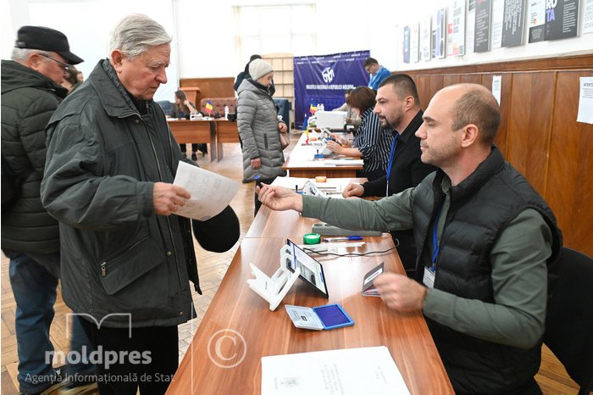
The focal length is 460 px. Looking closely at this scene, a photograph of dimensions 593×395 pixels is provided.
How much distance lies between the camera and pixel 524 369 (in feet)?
4.75

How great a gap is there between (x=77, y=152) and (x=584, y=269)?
5.36ft

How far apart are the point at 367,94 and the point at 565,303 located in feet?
11.4

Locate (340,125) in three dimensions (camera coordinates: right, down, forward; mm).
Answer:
(631, -1028, 6477)

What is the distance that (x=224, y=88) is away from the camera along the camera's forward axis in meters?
13.4

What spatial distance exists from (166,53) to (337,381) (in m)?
1.17

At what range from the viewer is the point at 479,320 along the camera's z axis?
130 centimetres

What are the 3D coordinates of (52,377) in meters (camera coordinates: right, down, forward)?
(-1.28, 0.94, 2.38)

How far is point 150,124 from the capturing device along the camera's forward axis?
164 cm

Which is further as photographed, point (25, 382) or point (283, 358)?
point (25, 382)

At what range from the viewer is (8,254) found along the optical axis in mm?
2209

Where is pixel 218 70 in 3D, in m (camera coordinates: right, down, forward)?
(-2.29, -3.75, 13.50)

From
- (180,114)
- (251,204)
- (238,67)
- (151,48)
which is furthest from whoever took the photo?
(238,67)

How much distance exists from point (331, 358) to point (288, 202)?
0.88m

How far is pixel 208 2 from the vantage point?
13055 millimetres

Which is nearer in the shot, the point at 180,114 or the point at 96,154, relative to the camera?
the point at 96,154

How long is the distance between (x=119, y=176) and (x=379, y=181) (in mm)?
1989

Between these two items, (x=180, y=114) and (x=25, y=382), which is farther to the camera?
(x=180, y=114)

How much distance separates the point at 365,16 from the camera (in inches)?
494

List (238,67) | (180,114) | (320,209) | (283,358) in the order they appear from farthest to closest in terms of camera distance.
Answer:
(238,67), (180,114), (320,209), (283,358)

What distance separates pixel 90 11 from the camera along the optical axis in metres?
11.6

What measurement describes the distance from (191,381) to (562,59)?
2.67 metres

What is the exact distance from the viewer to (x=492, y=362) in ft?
4.69
